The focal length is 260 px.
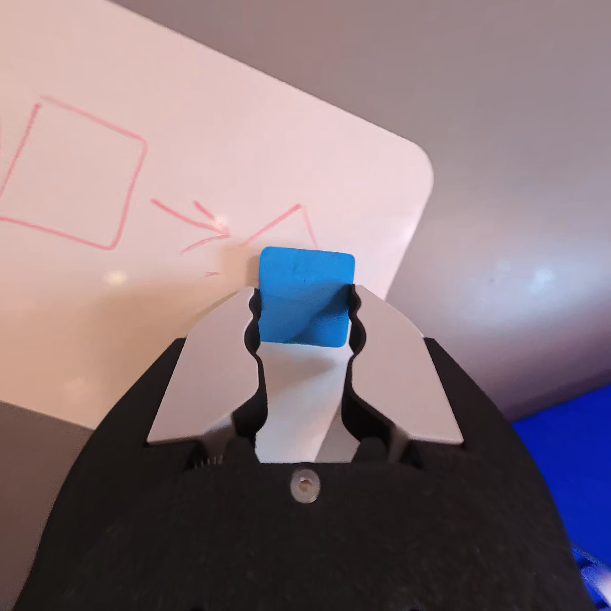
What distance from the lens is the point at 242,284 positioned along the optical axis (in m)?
0.153

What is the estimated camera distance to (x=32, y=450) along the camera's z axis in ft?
0.526

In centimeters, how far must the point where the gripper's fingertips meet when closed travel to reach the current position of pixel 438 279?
8.4

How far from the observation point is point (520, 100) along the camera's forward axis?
14.6 centimetres

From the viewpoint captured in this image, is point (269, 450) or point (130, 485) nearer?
point (130, 485)

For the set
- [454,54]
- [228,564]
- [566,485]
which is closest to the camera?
[228,564]

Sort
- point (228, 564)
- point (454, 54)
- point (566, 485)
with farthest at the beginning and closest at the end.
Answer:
point (454, 54)
point (566, 485)
point (228, 564)

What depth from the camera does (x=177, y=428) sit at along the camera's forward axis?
6.4 centimetres

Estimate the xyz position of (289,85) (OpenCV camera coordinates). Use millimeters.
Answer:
(-9, -120, 140)

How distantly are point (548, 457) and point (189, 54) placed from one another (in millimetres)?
288

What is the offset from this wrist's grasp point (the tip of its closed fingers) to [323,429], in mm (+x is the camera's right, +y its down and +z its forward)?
(12, 89, 23)

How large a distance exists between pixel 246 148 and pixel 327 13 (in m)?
0.082

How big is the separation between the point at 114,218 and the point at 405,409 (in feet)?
0.566

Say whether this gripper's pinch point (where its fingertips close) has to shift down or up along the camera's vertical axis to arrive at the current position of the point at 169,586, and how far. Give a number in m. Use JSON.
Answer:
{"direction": "down", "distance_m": 0.050}

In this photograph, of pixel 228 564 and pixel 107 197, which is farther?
pixel 107 197

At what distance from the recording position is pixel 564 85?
0.146 metres

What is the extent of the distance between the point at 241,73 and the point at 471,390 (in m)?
0.183

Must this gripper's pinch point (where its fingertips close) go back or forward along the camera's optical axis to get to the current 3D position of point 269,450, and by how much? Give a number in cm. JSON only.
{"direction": "forward", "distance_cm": 2.3}

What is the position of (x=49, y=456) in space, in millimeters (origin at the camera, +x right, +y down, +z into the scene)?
(-161, 95, 161)

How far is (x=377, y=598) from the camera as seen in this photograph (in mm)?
37

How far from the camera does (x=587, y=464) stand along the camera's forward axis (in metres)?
0.126

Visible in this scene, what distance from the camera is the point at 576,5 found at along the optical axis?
0.140 meters

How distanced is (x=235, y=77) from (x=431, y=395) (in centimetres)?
17.8

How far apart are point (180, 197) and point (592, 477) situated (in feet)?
0.820

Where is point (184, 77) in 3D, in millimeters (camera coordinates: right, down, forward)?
(-65, -122, 137)

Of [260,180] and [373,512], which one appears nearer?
[373,512]

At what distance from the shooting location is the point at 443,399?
0.232 ft
